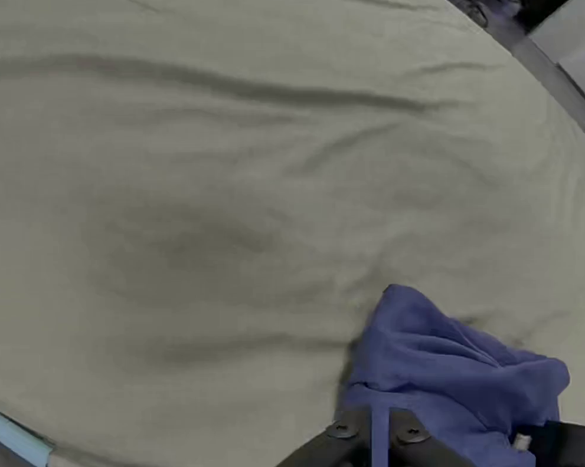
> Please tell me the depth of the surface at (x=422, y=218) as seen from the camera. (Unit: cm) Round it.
35cm.
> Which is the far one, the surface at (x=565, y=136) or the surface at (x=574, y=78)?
The surface at (x=574, y=78).
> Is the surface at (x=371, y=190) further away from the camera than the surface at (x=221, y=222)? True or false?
True.
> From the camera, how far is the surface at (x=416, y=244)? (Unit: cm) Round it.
32cm.
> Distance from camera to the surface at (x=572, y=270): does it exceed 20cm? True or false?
True.
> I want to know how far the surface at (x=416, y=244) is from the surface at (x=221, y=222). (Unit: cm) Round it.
19cm.
